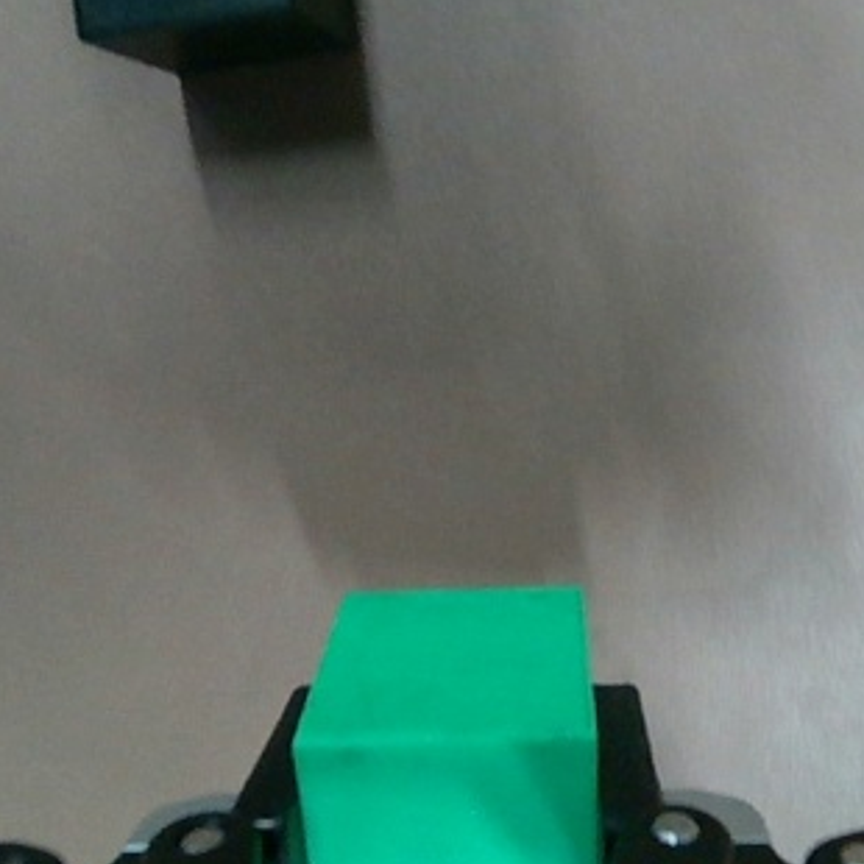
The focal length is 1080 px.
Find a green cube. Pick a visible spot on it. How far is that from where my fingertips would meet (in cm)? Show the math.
Where the fingertips would meet: pixel (464, 742), depth: about 16.4 cm
Green cube: pixel (447, 742), depth: about 12.1 cm
Forward = object depth - fingertip depth = 12.1 - 16.4 = -4.3 cm
Right of the fingertips: about 0.1 cm
Down from the fingertips: about -1.6 cm
Distance = sqrt(forward^2 + right^2 + down^2) = sqrt((-4.3)^2 + 0.1^2 + (-1.6)^2) = 4.6 cm
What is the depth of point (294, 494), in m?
0.203
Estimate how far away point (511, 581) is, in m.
0.199
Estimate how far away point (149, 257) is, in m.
0.201
